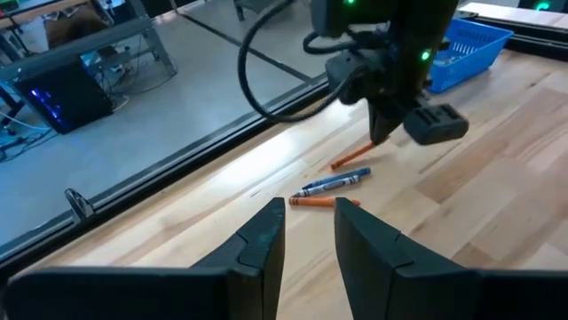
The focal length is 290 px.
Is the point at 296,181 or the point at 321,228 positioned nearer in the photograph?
the point at 321,228

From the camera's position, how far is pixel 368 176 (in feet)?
1.228

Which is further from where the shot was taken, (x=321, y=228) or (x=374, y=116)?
(x=374, y=116)

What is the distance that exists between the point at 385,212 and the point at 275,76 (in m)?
2.297

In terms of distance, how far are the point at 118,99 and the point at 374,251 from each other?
10.593 ft

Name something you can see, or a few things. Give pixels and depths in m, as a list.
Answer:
- blue crayon (333, 185): 0.368 m

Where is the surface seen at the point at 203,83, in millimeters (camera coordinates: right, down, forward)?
(-766, -738, 2679)

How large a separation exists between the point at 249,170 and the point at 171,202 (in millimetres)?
119

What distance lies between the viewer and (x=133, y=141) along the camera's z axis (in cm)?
220.0

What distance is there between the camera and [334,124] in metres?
0.464

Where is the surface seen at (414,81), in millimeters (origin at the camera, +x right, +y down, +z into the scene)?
(132, -84, 295)

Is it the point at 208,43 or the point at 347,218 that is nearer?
the point at 347,218

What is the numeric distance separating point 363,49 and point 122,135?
244.4 cm

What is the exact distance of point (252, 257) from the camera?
0.204 feet

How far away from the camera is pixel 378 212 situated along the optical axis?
0.333 meters

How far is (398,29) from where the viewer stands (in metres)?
0.269

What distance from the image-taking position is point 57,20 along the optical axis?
2.832 metres

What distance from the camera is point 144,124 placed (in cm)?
236.7
